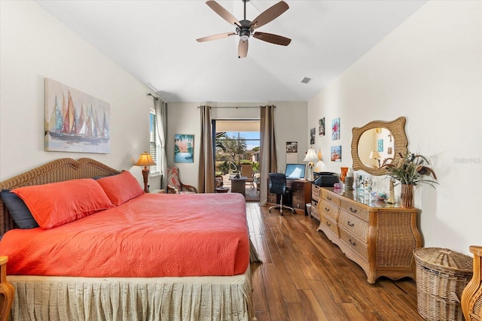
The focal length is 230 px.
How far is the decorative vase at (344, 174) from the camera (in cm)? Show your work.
Endpoints: (344, 166), (343, 182)
True size: about 26.7 cm
Apparent size = sqrt((344 - 343)^2 + (182 - 166)^2) = 16 px
Depth = focal length * true size / apparent size = 230 * 26.7 / 16 = 383.8 cm
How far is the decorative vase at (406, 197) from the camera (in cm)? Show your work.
Endpoints: (407, 184), (406, 207)
True size: about 24.4 cm
Apparent size = sqrt((407 - 406)^2 + (207 - 184)^2) = 23 px
Depth = focal length * true size / apparent size = 230 * 24.4 / 23 = 244.0 cm
